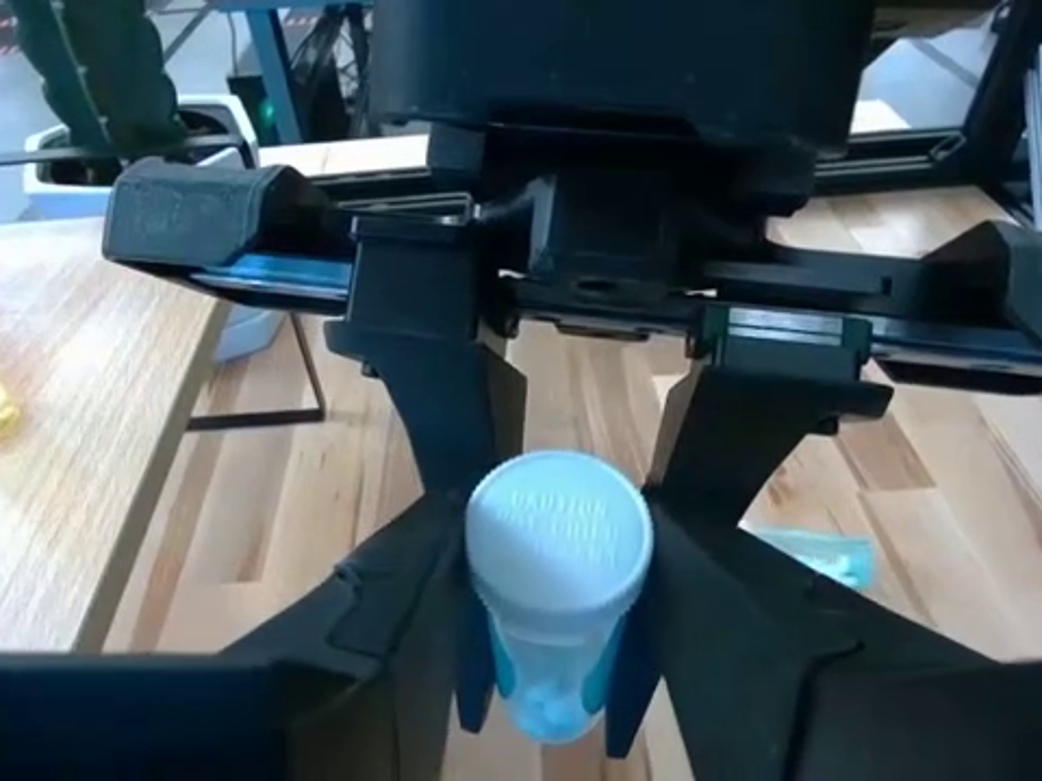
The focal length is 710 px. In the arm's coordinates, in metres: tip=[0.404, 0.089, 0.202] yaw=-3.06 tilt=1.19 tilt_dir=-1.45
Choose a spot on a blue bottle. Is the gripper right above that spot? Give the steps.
Blue bottle: at (554, 569)
Spot straight below the gripper: (564, 518)
Error right in the picture ≈ -0.002 m
Error up in the picture ≈ -0.017 m
Picture right, in the arm's axes = (cos(yaw), sin(yaw)) = (cos(-3.06), sin(-3.06)) = (-0.997, -0.082)
Picture up, in the arm's axes = (-sin(yaw), cos(yaw)) = (0.082, -0.997)
Move = error right × picture right + error up × picture up = -0.002 × (-0.997, -0.082) + (-0.017) × (0.082, -0.997) = (0.001, 0.017) m
New position = tip + move = (0.404, 0.089) + (0.001, 0.017) = (0.405, 0.106) m
Length of the move = √(0.001² + 0.017²) = 0.017 m
Lined up (within 0.02 m)? 0.017 < 0.02, so yes
